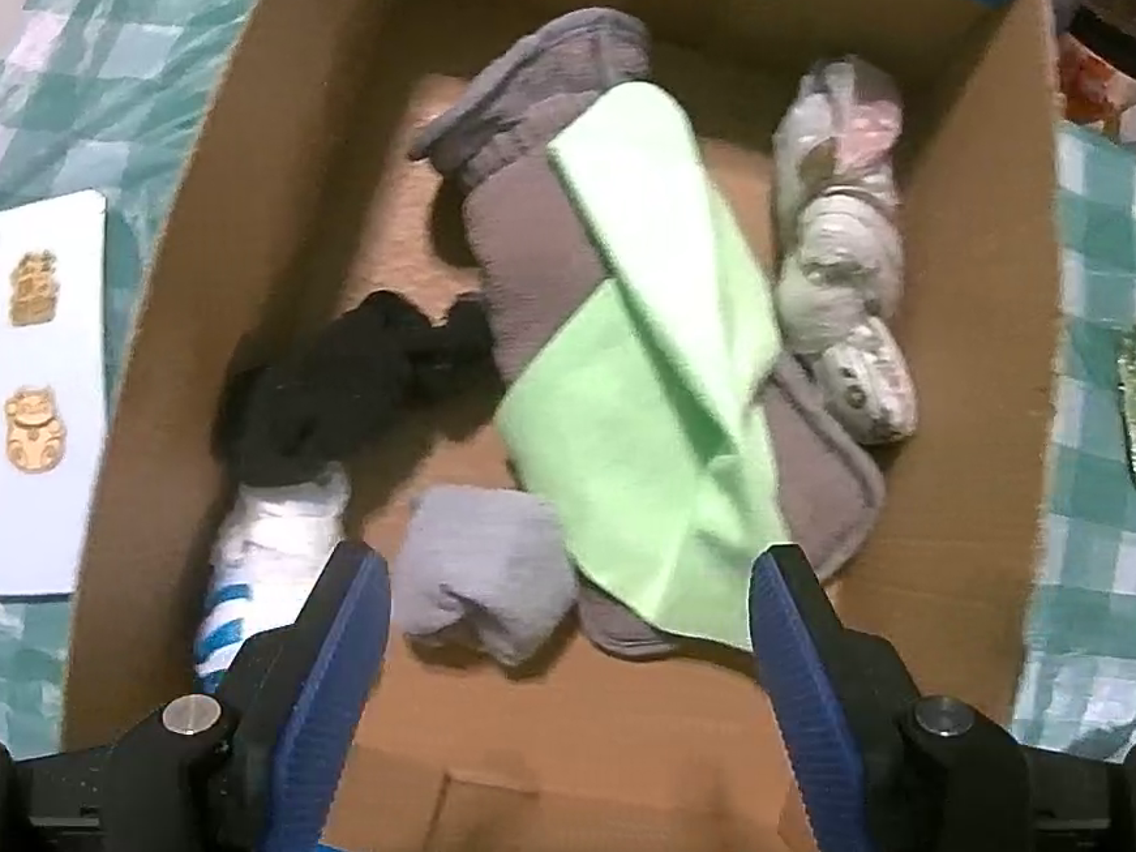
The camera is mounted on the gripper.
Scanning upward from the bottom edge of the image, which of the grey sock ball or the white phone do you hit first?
the grey sock ball
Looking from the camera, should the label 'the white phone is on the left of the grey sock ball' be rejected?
no
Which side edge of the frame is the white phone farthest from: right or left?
right
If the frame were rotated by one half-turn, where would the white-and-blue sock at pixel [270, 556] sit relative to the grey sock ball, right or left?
right
